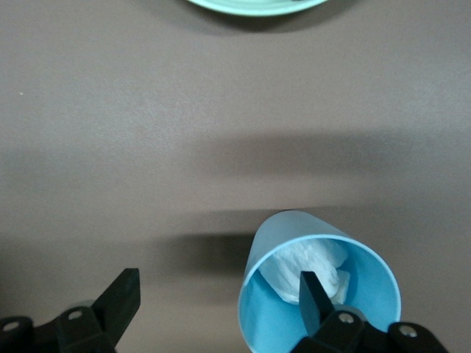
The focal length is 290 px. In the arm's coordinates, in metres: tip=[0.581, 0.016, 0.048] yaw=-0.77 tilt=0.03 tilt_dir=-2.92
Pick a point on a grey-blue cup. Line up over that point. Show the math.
Grey-blue cup: pixel (267, 315)
Where the gripper would land: (225, 253)
Offset right in the picture ≈ 0.027 m
Offset up in the picture ≈ -0.018 m
Picture right, in the arm's axes = (cos(yaw), sin(yaw)) = (cos(-0.77), sin(-0.77)) = (0.718, -0.696)
Picture up, in the arm's axes = (-sin(yaw), cos(yaw)) = (0.696, 0.718)
Move = offset right * picture right + offset up * picture up = 0.027 * (0.718, -0.696) + (-0.018) * (0.696, 0.718) = (0.007, -0.032) m
Goal = tip + move = (0.581, 0.016) + (0.007, -0.032) = (0.588, -0.016) m
Length of the move = sqrt(0.007^2 + (-0.032)^2) = 0.033 m
Lined up before moving (within 0.02 m)? 0.033 >= 0.02, so no
